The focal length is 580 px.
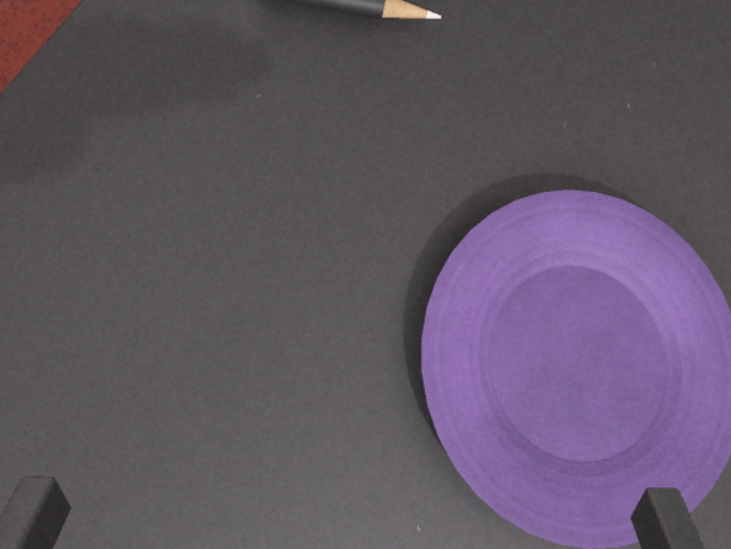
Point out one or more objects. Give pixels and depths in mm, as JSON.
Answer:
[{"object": "plate", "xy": [580, 365], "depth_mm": 296}]

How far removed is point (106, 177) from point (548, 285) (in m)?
0.224

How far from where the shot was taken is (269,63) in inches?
11.80

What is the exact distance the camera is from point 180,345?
26.5 centimetres

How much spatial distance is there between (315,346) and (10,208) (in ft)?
0.491

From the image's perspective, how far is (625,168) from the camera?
0.328 metres

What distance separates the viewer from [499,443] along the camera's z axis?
0.897 ft

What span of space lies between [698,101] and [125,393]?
355mm

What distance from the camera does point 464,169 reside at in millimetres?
309

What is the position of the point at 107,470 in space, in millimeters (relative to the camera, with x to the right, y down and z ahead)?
(-110, 84, 249)

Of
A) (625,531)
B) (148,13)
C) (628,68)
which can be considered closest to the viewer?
(625,531)

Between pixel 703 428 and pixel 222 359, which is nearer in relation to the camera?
pixel 222 359

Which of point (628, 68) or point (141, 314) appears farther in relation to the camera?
point (628, 68)

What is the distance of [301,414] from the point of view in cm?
26.9

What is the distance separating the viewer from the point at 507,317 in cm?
29.3

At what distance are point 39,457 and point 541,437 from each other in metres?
0.227

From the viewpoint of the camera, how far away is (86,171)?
0.893 ft

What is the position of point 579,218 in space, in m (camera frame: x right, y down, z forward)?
(0.112, -0.029, 0.303)
